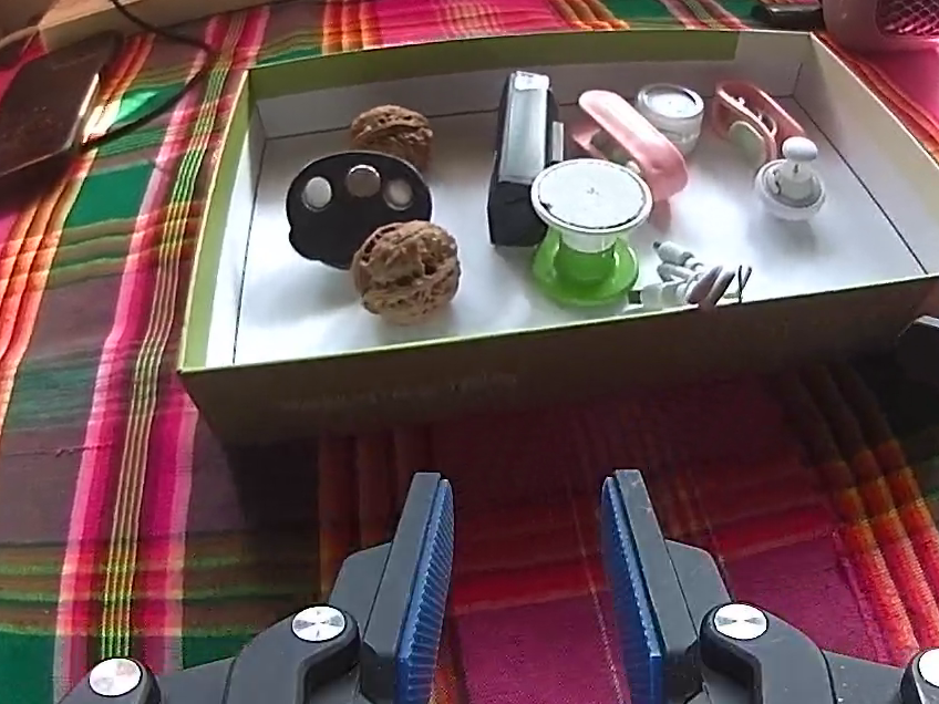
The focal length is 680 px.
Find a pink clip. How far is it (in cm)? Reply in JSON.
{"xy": [619, 133], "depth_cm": 22.4}
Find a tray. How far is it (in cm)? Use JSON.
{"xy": [292, 308], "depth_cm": 20.1}
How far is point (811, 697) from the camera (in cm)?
6.3
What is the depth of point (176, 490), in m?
0.16
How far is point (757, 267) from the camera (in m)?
0.22
